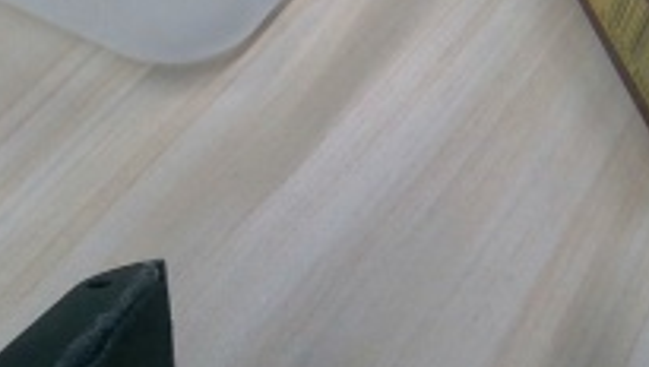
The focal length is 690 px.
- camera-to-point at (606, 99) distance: 160 millimetres
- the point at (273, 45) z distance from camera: 173 millimetres
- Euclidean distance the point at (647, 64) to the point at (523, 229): 47 millimetres
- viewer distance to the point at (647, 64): 150 millimetres
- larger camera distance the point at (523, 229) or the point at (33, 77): the point at (33, 77)
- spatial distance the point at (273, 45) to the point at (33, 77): 56 millimetres
